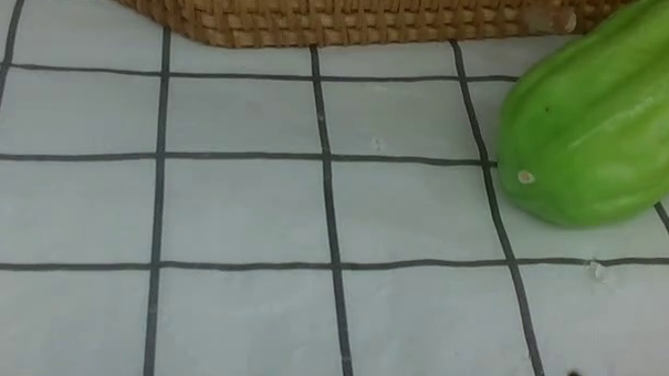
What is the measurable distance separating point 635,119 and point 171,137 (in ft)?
0.428

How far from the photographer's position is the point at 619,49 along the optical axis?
0.925 ft

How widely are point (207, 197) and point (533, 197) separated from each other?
0.295ft

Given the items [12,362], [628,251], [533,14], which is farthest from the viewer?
[533,14]

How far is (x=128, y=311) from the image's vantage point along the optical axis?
0.247 metres

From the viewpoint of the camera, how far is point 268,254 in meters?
0.265

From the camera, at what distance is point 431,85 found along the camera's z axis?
0.325m

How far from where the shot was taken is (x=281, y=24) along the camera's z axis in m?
0.324

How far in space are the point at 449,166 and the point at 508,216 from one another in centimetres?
2.4

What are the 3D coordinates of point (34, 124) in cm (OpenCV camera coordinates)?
(-8.8, -1.9, 29.3)

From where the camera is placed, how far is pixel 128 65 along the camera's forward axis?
0.316 metres

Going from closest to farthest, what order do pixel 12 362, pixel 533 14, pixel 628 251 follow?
pixel 12 362, pixel 628 251, pixel 533 14

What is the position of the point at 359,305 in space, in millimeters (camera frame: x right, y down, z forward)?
(7, 30, 256)

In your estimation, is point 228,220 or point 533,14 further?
point 533,14

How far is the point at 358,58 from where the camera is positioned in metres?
0.332

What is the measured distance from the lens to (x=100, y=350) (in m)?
0.238

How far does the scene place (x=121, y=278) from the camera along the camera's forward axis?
255 mm

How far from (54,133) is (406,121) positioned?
0.106 m

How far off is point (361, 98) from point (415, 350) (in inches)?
3.83

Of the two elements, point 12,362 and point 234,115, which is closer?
point 12,362

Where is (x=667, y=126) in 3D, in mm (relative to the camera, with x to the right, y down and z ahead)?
(89, -16, 270)

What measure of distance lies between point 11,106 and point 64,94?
0.053 feet

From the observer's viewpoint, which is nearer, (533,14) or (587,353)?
(587,353)
